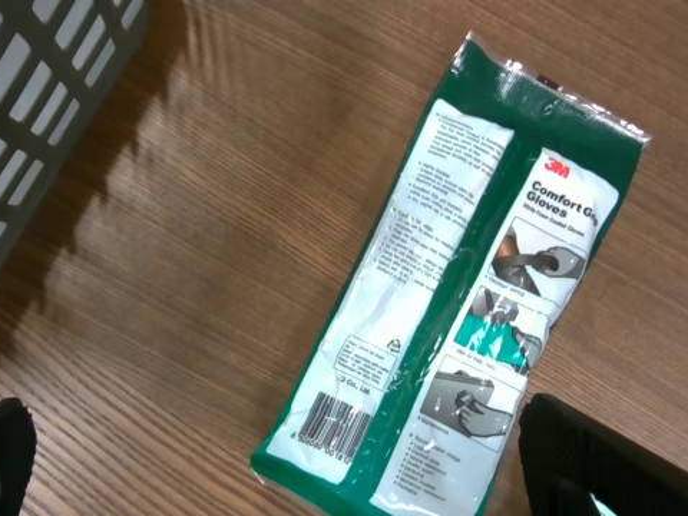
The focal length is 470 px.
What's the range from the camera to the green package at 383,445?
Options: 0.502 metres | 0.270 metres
0.270 metres
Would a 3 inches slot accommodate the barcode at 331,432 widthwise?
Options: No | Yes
Yes
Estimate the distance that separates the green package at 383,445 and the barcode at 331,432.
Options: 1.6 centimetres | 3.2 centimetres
3.2 centimetres
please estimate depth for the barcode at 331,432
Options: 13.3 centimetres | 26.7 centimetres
26.7 centimetres
